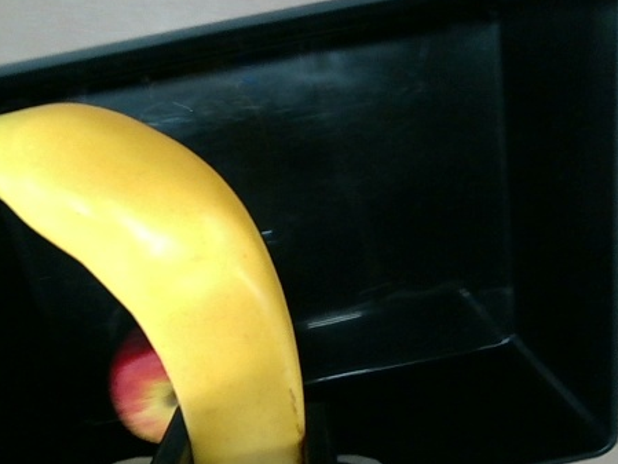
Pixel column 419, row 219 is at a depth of 336 millimetres.
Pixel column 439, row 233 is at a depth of 341 millimetres.
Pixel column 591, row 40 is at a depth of 233 millimetres.
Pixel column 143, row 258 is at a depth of 120 millimetres.
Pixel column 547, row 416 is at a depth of 302 millimetres.
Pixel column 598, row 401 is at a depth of 288 millimetres.
